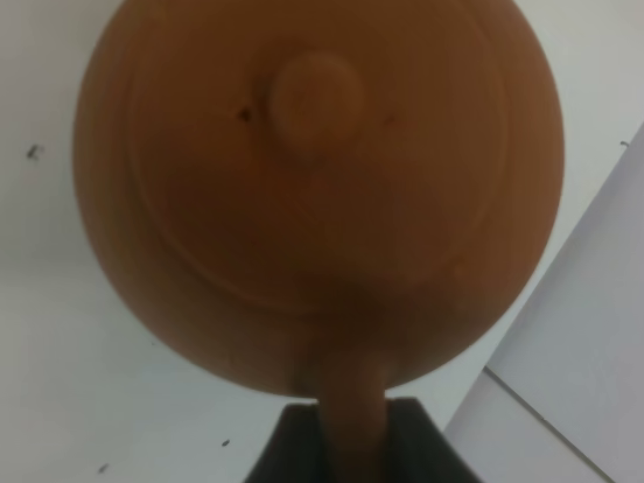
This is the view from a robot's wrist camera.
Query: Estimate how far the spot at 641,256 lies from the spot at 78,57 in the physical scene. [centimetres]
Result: 35.3
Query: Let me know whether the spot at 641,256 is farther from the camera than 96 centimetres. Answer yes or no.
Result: no
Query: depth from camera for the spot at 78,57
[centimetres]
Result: 19.0
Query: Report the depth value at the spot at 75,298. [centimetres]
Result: 23.3
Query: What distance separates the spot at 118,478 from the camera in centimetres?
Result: 29.9
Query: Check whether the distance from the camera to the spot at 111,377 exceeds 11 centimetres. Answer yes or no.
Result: yes
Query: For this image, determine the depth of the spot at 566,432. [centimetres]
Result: 45.2
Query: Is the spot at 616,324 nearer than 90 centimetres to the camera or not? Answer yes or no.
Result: yes
